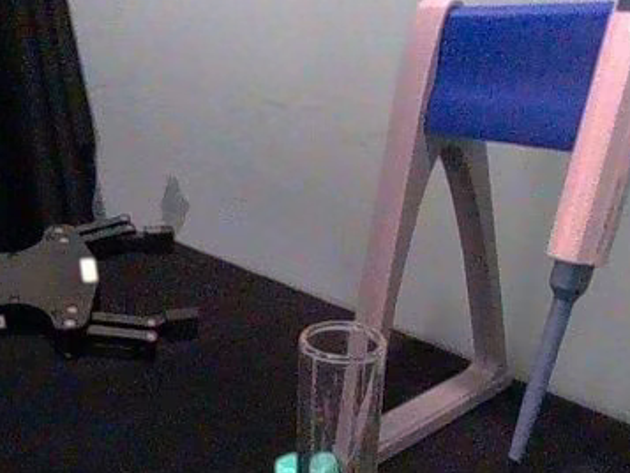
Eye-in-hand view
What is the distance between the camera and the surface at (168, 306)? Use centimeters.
around 68.8 cm
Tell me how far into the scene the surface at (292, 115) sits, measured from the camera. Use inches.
around 26.3 in
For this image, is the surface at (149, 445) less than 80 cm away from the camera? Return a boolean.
true
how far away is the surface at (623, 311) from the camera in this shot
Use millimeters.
around 457 mm
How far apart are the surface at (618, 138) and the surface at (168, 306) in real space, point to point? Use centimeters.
around 49.6 cm
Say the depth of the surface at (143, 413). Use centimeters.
around 49.4 cm
